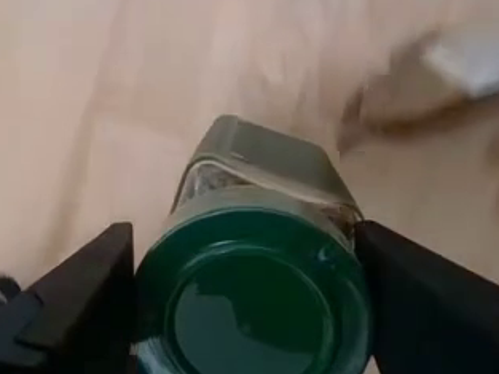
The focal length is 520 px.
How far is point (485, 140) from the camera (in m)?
0.218
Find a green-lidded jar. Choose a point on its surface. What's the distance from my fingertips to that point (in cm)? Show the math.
Where the fingertips would meet: at (238, 252), depth ≈ 11.0 cm
Green-lidded jar: at (254, 299), depth ≈ 8.5 cm
Forward = object depth - fingertip depth = 8.5 - 11.0 = -2.5 cm
Right of the fingertips ≈ 0.0 cm
Down from the fingertips ≈ 0.4 cm
Distance = sqrt(forward^2 + right^2 + down^2) = sqrt((-2.5)^2 + 0.0^2 + 0.4^2) = 2.5 cm
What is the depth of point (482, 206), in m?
0.222
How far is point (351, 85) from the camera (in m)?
0.228
